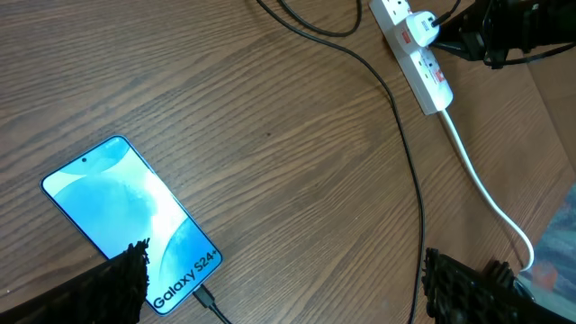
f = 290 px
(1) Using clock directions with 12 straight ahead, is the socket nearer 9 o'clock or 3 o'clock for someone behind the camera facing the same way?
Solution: 3 o'clock
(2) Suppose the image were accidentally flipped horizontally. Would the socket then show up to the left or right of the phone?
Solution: Left
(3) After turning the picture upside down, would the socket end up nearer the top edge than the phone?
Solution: No
